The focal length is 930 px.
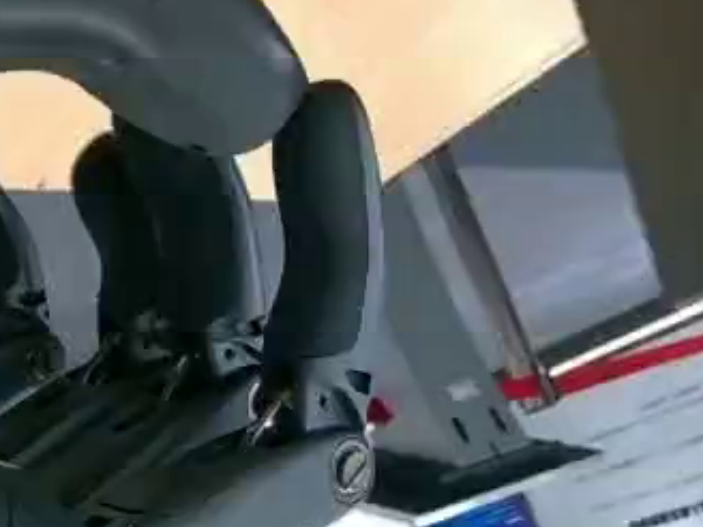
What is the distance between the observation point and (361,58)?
0.599 meters

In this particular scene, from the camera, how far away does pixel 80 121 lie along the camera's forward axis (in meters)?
0.533

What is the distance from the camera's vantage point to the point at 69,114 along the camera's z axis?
1.710 ft

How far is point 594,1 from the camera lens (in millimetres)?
359

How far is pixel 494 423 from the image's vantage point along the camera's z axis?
1.566m

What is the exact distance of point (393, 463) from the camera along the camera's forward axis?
5.022ft

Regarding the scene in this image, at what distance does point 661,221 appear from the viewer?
327 millimetres
